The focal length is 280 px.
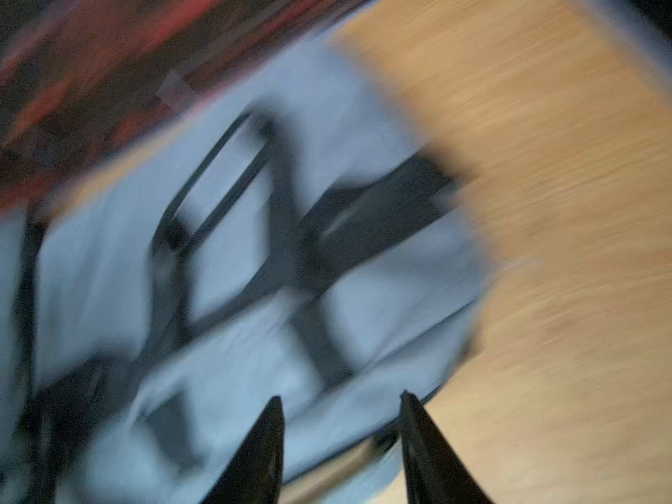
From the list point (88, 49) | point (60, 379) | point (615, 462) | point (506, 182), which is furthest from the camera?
point (88, 49)

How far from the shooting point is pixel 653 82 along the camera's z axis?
0.750 feet

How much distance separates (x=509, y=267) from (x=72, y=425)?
0.405 meters

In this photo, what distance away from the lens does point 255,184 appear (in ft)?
0.810

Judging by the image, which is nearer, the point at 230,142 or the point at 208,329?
the point at 208,329

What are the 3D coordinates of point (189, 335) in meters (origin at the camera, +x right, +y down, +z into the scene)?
(-0.120, 0.064, 0.228)

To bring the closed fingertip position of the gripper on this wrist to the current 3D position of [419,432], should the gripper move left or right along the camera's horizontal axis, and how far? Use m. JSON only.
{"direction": "right", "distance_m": 0.024}

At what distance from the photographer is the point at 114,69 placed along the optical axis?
1.243 ft

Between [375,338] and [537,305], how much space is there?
12.2 cm

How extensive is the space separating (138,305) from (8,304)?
8.86 inches

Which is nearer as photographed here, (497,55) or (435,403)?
(435,403)

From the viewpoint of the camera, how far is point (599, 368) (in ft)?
0.616

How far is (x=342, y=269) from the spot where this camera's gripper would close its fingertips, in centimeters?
11.7

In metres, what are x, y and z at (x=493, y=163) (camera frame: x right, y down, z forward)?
(0.137, -0.072, 0.249)

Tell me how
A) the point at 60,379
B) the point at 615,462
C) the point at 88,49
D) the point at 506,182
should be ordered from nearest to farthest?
the point at 615,462, the point at 506,182, the point at 60,379, the point at 88,49

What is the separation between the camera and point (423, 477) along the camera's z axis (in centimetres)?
7.1

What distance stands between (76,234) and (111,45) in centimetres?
23.0

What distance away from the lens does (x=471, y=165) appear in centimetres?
25.4

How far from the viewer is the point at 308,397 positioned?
19.8 centimetres

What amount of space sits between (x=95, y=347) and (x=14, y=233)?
0.872 feet

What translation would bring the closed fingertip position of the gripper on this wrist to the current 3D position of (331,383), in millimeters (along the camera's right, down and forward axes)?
(-2, 34, 100)

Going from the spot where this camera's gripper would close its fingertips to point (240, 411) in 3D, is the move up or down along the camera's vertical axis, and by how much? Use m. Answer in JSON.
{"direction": "down", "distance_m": 0.059}

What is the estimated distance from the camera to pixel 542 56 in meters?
0.266

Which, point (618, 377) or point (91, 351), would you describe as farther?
point (91, 351)

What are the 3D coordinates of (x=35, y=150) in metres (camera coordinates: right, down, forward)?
(-0.488, -0.154, 0.446)

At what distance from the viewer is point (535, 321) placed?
0.676ft

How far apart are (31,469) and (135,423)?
14.4cm
